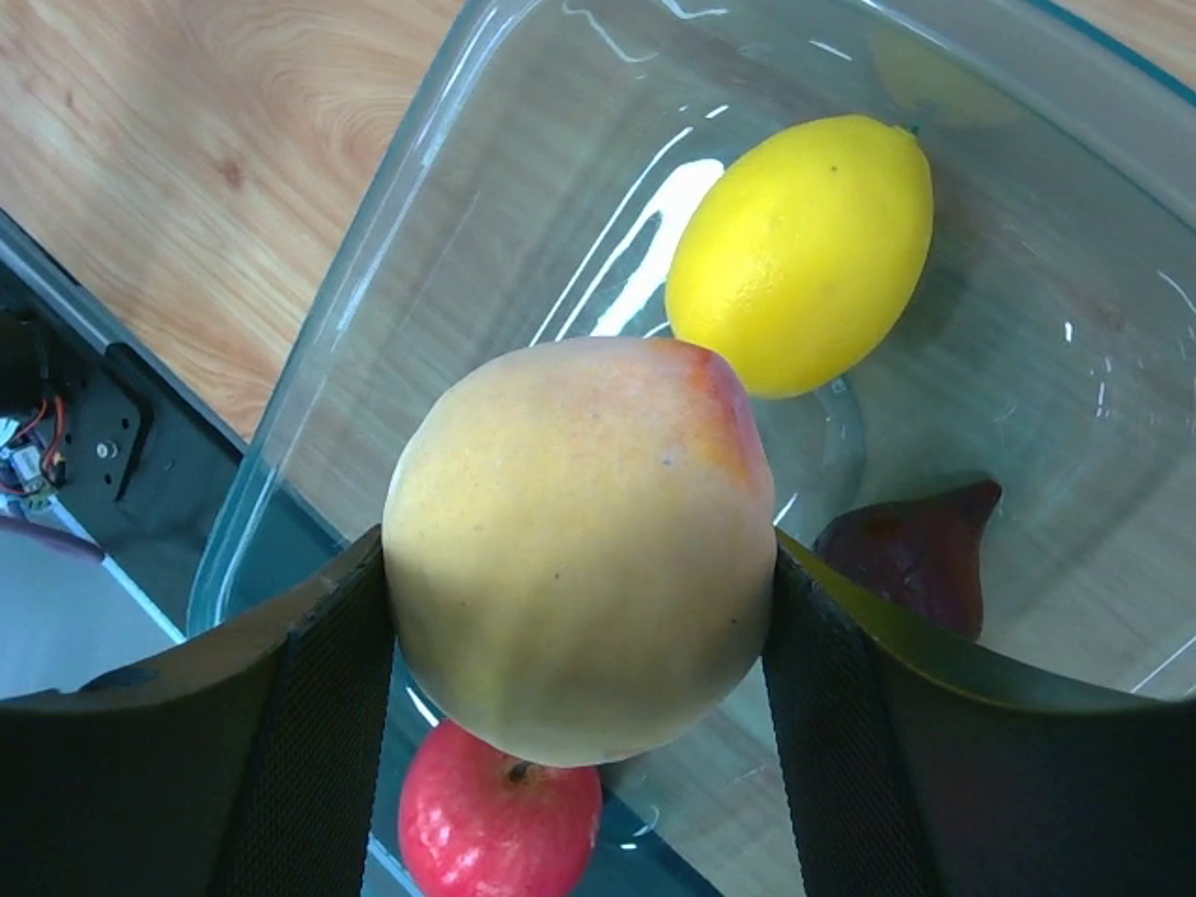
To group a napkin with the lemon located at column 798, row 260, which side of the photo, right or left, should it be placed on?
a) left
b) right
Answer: b
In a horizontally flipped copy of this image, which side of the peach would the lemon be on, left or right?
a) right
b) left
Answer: b
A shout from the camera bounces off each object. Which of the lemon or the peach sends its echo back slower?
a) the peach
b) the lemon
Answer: b
